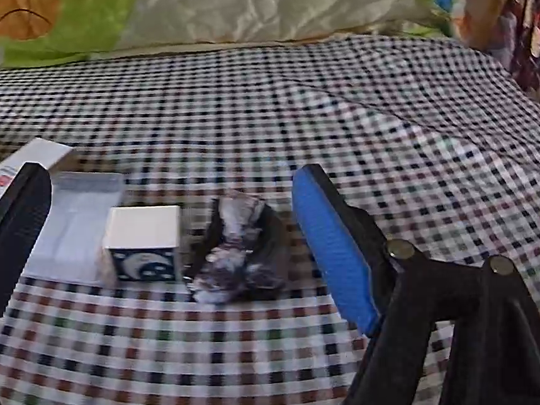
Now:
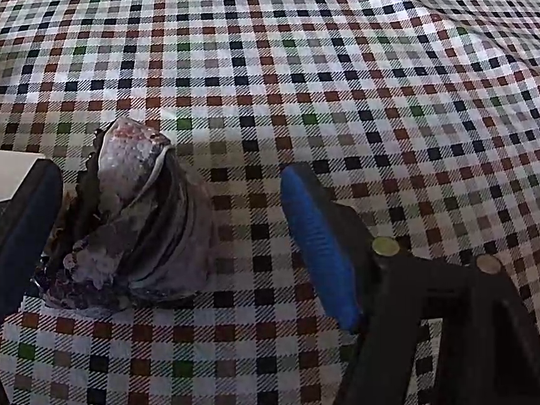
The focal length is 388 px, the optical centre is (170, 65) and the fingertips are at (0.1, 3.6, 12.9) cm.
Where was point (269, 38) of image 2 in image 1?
[312, 152]
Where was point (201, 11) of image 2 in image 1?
[265, 137]
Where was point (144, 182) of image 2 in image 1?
[253, 217]
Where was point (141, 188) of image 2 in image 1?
[251, 220]
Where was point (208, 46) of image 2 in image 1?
[272, 158]
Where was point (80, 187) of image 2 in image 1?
[210, 223]
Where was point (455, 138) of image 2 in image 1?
[439, 201]
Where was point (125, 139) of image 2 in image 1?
[236, 198]
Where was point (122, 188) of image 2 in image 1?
[239, 221]
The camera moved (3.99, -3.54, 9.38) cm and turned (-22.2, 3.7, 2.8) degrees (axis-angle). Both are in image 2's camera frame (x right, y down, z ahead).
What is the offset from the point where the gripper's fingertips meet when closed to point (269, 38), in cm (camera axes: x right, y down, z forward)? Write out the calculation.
In image 1: (312, 152)
Lens distortion: too large to triangulate
Depth ≈ 19.7 cm
Right of the camera ≈ 5.2 cm
Down from the camera ≈ -1.4 cm
Offset = (right, down, depth) − fingertips = (5.2, -1.4, 19.7) − (0.1, 3.6, 12.9) = (5.1, -5.0, 6.8) cm
Between the fingers? no
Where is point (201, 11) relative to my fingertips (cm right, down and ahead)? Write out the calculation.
In image 1: (265, 137)
Lens distortion: too large to triangulate
Depth ≈ 21.7 cm
Right of the camera = (x − centre x) × depth / focal length = (201 − 170) × 21.7 / 388 = 1.7 cm
Down from the camera = (y − centre y) × depth / focal length = (11 − 65) × 21.7 / 388 = -3.0 cm
Offset = (right, down, depth) − fingertips = (1.7, -3.0, 21.7) − (0.1, 3.6, 12.9) = (1.6, -6.6, 8.8) cm
Between the fingers? no
